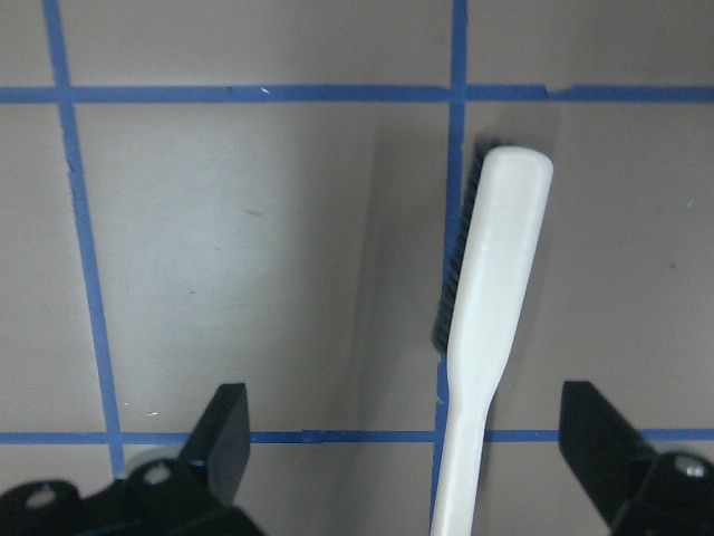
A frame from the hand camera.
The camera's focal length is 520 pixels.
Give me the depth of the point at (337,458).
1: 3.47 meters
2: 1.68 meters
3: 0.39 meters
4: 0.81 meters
3: 0.39 meters
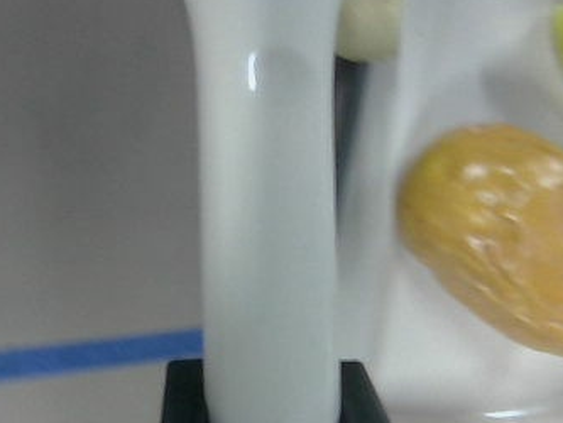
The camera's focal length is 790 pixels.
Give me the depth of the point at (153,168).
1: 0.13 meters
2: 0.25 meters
2: 0.25 meters
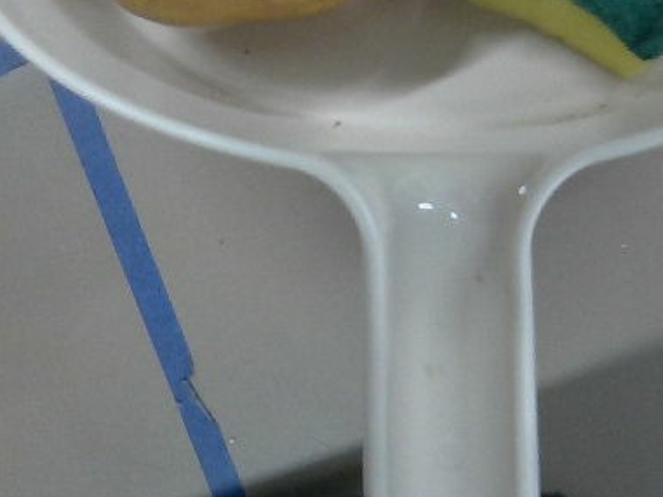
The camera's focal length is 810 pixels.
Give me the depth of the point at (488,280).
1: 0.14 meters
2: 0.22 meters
1: 0.14 meters
